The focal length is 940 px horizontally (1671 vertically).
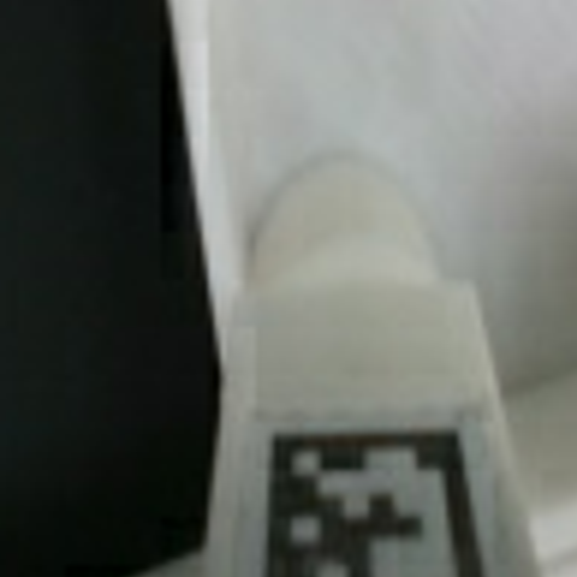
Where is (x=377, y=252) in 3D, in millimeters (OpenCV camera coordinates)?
(12, -3, 128)

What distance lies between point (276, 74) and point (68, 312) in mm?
41

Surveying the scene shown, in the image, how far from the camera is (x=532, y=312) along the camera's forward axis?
0.155 m

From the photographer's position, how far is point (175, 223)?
0.498 feet

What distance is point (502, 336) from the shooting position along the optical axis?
156 millimetres

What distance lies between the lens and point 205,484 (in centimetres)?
15.9

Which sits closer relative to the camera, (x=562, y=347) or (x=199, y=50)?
(x=199, y=50)

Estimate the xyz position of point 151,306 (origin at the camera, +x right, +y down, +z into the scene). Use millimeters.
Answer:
(-22, 2, 154)

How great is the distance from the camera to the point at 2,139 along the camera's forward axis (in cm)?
14.9

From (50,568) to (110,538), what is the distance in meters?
0.011

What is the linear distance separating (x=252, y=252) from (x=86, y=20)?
3.2 cm

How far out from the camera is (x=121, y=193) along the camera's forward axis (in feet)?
0.495

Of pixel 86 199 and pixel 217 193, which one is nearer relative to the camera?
pixel 217 193

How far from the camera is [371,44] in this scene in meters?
0.147

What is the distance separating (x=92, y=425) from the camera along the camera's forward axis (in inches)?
6.19

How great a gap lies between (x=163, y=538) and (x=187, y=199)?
3.4cm

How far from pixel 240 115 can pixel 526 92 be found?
45 millimetres

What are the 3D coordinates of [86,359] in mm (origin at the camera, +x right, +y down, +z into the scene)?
(-33, 7, 155)

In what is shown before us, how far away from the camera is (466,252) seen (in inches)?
6.03

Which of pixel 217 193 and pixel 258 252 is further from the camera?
pixel 258 252
